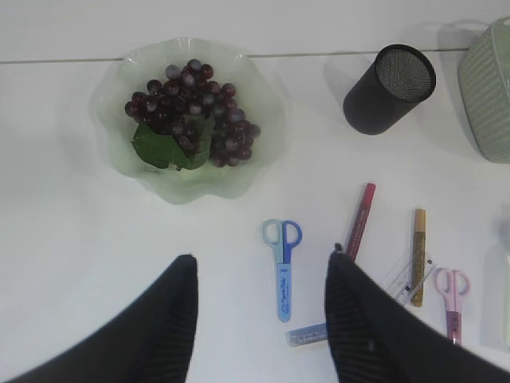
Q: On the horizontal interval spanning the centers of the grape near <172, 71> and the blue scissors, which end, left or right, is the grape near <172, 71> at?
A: left
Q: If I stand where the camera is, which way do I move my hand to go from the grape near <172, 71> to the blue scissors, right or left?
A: right
